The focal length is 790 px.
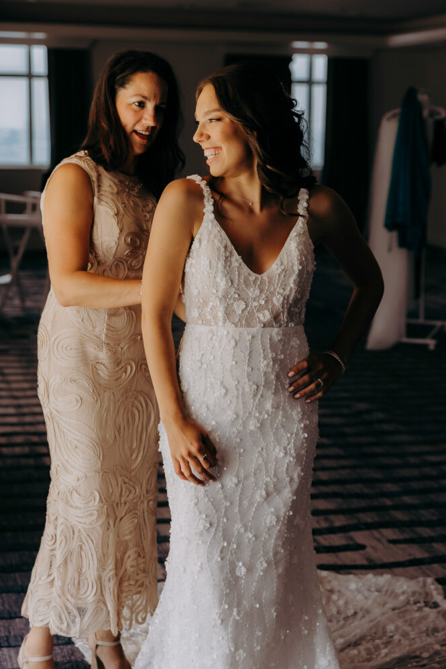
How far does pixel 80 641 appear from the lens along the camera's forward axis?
253 cm

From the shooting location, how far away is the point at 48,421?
2.14 metres

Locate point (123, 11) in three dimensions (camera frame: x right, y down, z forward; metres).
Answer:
(-1.62, -5.27, 12.84)

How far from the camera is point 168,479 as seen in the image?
6.06 ft

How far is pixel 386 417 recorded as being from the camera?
5020 mm

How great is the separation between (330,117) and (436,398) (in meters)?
9.96

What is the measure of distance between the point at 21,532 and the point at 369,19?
1243cm

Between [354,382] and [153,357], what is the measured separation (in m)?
4.25

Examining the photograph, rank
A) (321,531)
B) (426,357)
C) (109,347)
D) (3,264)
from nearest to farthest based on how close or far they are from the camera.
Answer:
(109,347), (321,531), (426,357), (3,264)

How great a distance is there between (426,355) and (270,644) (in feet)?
16.3

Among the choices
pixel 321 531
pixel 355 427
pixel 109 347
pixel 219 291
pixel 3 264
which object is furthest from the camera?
pixel 3 264

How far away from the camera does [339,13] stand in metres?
12.9

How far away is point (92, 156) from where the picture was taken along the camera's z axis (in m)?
2.07

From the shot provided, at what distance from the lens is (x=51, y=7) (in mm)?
12508

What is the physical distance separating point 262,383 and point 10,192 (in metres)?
12.1

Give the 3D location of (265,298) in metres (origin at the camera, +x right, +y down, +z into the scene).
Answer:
(0.09, -0.08, 1.74)

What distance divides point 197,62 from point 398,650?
12427 millimetres

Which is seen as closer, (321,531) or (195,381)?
(195,381)

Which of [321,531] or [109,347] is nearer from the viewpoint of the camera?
[109,347]

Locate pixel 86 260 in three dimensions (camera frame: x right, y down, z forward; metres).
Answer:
(-0.35, -0.19, 2.01)

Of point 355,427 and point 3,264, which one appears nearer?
point 355,427

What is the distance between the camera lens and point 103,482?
6.90 feet

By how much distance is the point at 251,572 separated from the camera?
5.89 ft
